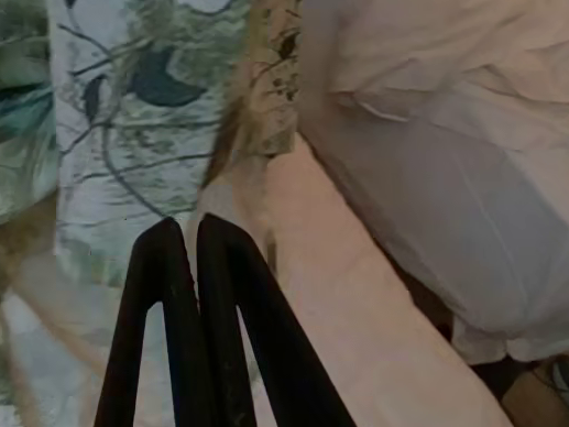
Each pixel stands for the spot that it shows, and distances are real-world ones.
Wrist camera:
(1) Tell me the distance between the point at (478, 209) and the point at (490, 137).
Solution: Roughly 11.0 centimeters in a straight line.
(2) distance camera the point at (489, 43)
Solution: Around 111.7 centimeters.
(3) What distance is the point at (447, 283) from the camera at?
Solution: 121.7 centimeters, roughly.
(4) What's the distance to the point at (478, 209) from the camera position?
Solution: It's about 115.7 centimeters away.
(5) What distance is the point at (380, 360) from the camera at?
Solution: Somewhere near 60.6 centimeters.
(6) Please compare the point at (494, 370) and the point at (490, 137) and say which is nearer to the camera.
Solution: The point at (490, 137) sits closer.
